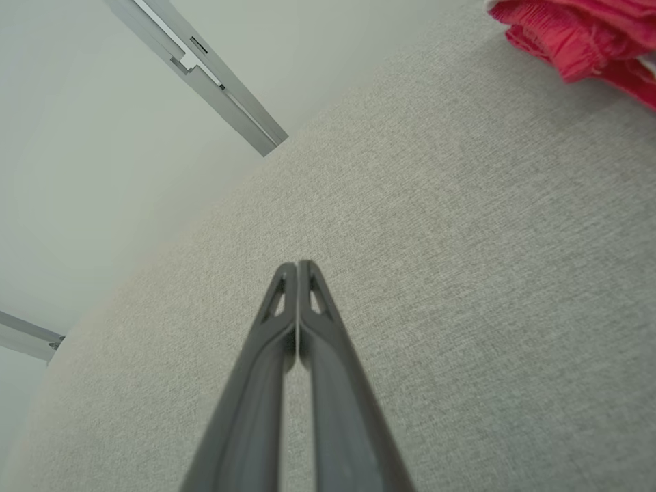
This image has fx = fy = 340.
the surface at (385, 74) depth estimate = 13.7in
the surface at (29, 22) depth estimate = 19.3in
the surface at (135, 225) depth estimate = 31.6in
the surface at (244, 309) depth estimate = 10.2in
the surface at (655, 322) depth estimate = 5.2in
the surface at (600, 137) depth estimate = 6.9in
